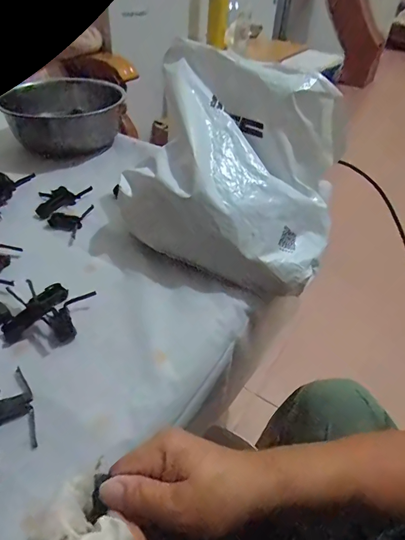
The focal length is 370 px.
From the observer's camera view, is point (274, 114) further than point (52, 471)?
Yes

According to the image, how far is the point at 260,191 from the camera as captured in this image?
45.6 cm

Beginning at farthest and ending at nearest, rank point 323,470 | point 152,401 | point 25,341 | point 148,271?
point 148,271, point 25,341, point 152,401, point 323,470

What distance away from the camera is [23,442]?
0.313m

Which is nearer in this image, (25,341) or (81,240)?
(25,341)

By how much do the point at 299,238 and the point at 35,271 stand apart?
0.343m

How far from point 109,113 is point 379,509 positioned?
0.770 meters

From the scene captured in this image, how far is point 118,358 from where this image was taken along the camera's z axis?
1.263 feet

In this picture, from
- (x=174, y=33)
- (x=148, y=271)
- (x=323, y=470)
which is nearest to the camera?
(x=323, y=470)

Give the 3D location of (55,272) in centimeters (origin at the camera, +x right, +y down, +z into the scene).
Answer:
(-18.9, 0.3, 47.1)

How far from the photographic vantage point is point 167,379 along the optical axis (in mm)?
372

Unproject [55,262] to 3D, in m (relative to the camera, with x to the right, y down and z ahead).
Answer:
(-0.195, -0.010, 0.485)

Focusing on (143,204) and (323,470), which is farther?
(143,204)

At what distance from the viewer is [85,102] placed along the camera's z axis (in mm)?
787

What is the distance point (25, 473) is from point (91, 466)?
0.053 metres

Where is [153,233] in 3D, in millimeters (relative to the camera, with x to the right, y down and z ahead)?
(-65, -48, 481)

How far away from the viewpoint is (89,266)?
48.4 centimetres

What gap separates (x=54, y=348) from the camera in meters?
0.385

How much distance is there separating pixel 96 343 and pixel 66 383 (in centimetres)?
5.2

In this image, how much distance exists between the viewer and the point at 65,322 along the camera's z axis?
1.333ft

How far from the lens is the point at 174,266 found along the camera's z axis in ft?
1.553

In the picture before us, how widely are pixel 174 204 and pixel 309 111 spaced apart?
225 mm

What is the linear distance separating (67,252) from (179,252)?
0.526 ft
